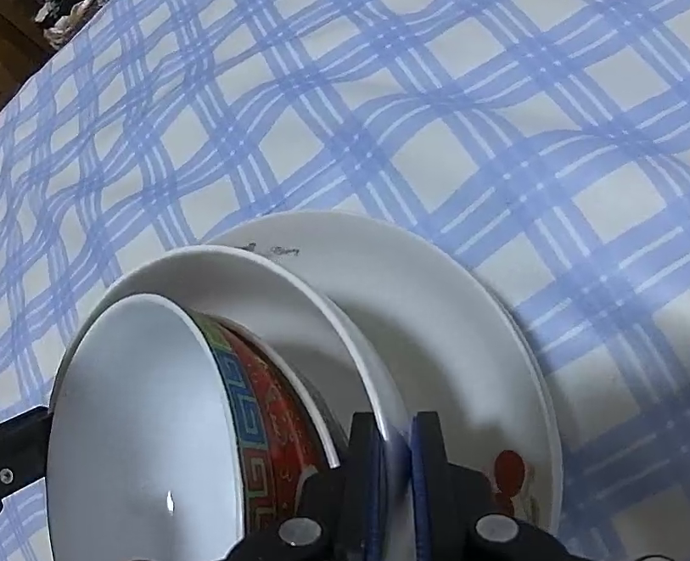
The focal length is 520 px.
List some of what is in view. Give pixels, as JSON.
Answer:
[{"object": "shallow dish", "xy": [305, 315]}]

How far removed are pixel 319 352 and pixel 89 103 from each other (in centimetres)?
32.5

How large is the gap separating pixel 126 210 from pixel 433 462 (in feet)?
0.804

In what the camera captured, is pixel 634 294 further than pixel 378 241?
No

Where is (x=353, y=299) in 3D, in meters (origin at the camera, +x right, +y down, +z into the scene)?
(0.003, 0.007, 0.191)

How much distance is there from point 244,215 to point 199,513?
0.138m

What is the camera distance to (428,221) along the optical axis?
20.4cm

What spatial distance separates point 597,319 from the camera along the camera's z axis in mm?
165

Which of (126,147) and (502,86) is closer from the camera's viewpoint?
(502,86)

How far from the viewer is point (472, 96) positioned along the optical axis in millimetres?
214

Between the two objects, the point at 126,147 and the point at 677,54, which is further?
the point at 126,147

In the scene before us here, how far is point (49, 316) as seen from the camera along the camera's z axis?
0.296 metres

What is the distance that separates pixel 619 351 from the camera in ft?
0.526

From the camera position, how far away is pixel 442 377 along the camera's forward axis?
17.1 cm

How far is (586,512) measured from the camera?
0.153 meters

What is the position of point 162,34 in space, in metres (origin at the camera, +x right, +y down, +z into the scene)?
(-0.141, -0.186, 0.350)

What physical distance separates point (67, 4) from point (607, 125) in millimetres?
1317

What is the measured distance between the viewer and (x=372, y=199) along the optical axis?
21.9 centimetres
